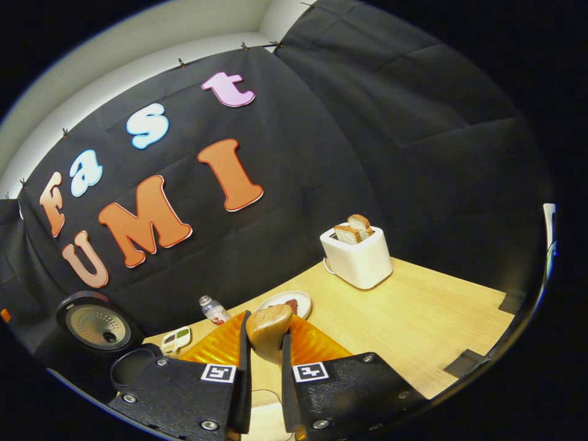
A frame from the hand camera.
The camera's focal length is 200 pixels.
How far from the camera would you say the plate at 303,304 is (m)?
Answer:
Approximately 0.551 m
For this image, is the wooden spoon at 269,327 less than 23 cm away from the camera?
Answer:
Yep
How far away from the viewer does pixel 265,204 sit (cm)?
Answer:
Approximately 75.6 cm
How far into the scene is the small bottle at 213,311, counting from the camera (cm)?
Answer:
Approximately 46.8 cm
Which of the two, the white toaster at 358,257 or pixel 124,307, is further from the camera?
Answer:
Pixel 124,307
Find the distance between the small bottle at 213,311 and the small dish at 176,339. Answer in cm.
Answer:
Approximately 34.0 cm
